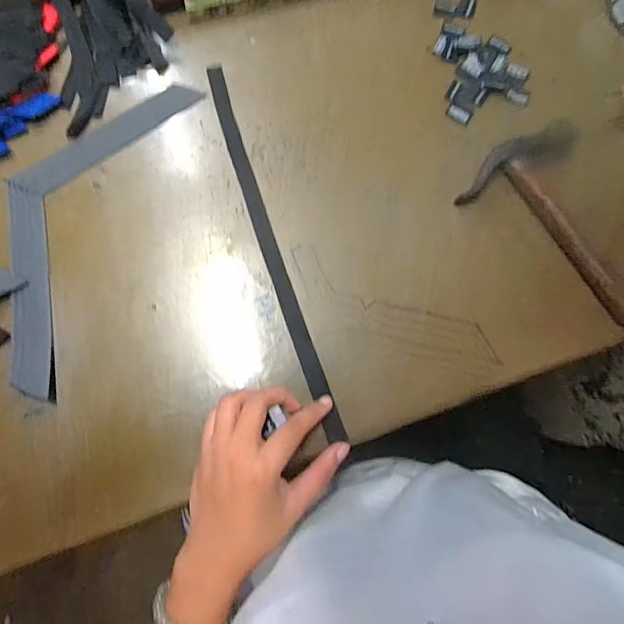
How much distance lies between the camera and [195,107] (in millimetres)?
399

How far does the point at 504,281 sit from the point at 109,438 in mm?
364

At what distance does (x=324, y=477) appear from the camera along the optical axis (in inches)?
14.01

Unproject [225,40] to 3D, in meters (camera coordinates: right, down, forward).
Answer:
(-0.090, -0.281, 0.411)

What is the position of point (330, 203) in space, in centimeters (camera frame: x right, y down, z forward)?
(1.6, -10.3, 40.2)

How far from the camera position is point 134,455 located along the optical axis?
35.9 centimetres

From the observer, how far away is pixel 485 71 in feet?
1.416

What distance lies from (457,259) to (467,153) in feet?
0.354

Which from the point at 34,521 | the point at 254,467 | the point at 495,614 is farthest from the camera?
the point at 34,521

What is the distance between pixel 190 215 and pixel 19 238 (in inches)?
5.93

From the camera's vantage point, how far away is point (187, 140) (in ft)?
1.288

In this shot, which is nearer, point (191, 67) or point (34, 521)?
point (34, 521)

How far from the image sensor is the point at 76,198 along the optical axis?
0.373 metres

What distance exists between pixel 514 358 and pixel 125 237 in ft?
1.156

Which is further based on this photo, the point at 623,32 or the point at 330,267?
the point at 623,32

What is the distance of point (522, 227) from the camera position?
1.360 feet

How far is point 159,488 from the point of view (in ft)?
1.182

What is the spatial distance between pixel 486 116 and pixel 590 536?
0.355m

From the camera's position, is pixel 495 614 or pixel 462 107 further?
pixel 462 107

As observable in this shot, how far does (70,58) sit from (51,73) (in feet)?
0.081

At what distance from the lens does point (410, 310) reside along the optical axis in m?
0.394

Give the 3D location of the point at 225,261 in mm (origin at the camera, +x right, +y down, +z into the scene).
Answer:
(-79, -47, 381)

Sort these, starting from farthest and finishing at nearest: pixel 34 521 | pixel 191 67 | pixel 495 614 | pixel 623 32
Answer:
pixel 623 32, pixel 191 67, pixel 34 521, pixel 495 614
